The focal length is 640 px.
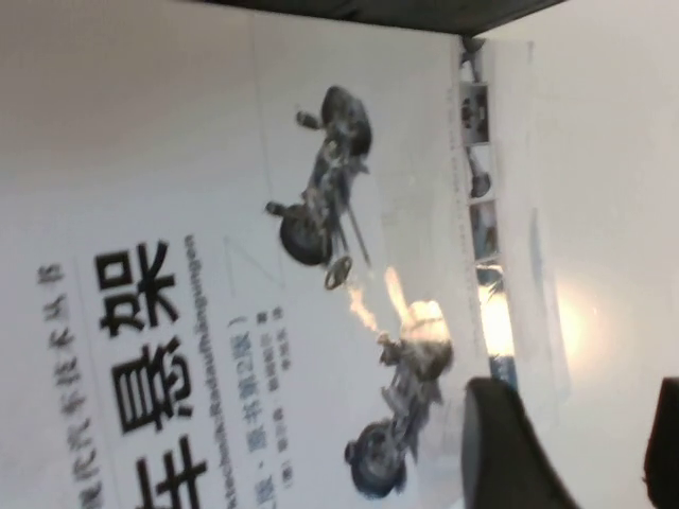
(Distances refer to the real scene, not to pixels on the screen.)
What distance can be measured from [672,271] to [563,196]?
0.191m

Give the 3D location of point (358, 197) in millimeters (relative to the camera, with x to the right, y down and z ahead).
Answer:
(10, -31, 298)

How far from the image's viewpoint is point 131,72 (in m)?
0.228

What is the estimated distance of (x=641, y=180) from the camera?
21.32 inches

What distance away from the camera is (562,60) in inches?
18.35

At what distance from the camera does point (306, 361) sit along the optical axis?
0.874 ft

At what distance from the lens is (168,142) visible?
0.771ft

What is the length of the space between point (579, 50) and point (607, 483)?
1.033ft

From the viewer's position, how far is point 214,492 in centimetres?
23.3

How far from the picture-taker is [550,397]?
0.405 meters

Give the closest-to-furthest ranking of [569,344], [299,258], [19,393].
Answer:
1. [19,393]
2. [299,258]
3. [569,344]

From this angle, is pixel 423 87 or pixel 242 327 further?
pixel 423 87

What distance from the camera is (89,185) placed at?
8.44 inches

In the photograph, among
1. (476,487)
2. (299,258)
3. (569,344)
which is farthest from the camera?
(569,344)

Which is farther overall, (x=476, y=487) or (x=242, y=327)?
(x=242, y=327)

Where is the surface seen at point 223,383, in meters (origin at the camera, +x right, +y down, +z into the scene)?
(-0.042, 0.045, 0.239)

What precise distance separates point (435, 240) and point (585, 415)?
190 mm

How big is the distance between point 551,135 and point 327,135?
22.0cm

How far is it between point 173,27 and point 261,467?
0.170 metres

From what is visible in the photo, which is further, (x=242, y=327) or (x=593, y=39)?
(x=593, y=39)

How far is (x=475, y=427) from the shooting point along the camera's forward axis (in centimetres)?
9.6

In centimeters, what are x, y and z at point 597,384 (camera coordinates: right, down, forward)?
(18.3, 8.5, 45.0)

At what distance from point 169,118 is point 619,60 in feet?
1.431
